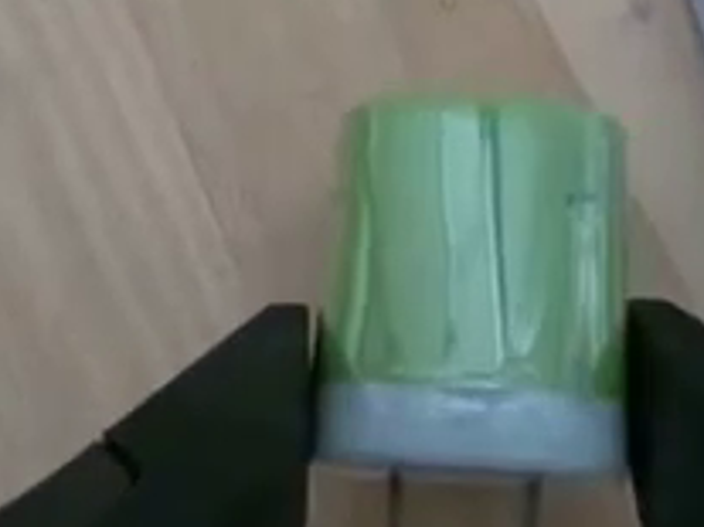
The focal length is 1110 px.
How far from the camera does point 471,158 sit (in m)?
0.10

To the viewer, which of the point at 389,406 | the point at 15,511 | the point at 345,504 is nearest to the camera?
the point at 15,511

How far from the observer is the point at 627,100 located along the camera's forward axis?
0.443 ft

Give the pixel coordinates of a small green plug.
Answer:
[477,277]

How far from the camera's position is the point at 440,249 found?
97mm

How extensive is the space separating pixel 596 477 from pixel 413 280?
2.3cm

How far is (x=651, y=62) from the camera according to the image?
0.14 metres

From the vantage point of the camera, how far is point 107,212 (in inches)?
5.12

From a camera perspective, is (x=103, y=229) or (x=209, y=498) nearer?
(x=209, y=498)

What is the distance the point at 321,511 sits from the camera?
12.3 cm

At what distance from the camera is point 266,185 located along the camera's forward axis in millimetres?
131

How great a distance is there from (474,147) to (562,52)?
44 mm

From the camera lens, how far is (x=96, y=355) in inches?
4.99

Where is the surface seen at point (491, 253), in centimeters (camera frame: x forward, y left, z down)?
(9.7, -1.2, -0.1)

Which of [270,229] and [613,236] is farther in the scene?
[270,229]

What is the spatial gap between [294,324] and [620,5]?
0.07m

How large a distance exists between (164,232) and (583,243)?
0.173ft

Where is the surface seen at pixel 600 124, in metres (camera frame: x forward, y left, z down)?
(0.103, -0.023, -0.013)
